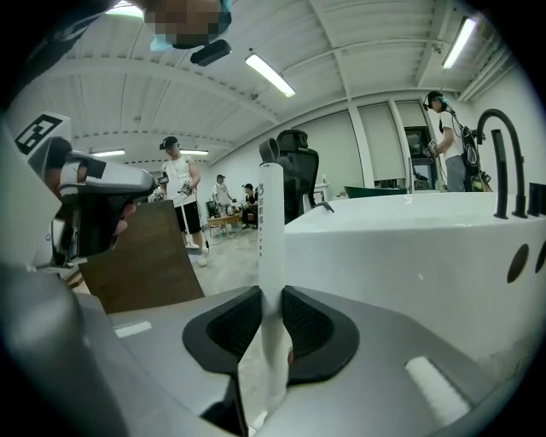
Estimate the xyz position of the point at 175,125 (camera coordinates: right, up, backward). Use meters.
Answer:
(-2.246, 2.170, -2.106)

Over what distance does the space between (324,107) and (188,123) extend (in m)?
3.23

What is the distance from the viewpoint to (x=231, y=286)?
3.169 feet

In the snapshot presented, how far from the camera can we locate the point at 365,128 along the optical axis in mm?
2129

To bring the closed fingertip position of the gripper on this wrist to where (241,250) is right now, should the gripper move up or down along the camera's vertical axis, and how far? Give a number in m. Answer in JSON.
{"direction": "down", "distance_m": 0.361}

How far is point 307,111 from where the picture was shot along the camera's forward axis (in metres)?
2.43

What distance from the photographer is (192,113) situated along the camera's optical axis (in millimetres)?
1943

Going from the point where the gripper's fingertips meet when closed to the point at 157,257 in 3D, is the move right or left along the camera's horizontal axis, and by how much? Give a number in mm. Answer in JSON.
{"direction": "left", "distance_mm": 478}

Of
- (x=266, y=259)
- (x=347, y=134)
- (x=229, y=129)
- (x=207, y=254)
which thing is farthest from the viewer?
(x=229, y=129)

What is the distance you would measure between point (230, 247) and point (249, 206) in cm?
129.9

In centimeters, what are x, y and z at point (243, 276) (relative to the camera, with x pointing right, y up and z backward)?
(-27.5, -50.0, -110.0)

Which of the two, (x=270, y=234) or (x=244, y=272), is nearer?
(x=270, y=234)

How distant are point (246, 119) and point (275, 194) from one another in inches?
146.22

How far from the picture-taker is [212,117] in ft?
7.54

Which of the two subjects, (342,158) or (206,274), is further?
(342,158)

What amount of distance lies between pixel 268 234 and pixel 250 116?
12.062ft

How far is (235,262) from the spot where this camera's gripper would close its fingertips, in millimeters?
1433

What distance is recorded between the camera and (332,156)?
2.72m

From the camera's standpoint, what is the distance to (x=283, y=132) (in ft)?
2.69

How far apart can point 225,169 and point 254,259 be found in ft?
14.13

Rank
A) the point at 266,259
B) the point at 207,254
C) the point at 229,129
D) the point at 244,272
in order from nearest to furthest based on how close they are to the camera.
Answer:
the point at 266,259 → the point at 244,272 → the point at 207,254 → the point at 229,129

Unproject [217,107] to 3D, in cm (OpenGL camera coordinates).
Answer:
(-118.4, 236.0, -204.6)

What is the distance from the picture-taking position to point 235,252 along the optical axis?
1.72 meters

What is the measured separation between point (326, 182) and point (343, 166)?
1.979 feet

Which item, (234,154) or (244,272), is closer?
(244,272)

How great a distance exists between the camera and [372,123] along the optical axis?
6.584 feet

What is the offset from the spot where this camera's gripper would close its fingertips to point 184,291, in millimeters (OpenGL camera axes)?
(-420, -284, -393)
